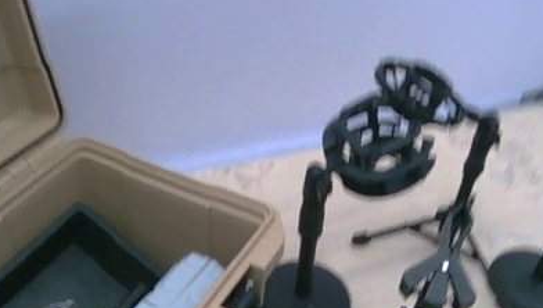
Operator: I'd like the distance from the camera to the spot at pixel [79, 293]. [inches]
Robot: About 22.4 inches from the camera.
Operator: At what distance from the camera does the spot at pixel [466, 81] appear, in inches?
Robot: I'd say 39.0 inches.
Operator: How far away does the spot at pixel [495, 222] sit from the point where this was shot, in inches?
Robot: Close to 30.8 inches.
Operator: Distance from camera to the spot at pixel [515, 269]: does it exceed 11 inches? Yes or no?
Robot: Yes
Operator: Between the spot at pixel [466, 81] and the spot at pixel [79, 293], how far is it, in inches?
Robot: Roughly 27.7 inches in a straight line.
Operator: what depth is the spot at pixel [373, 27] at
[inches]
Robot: Maybe 33.8 inches.
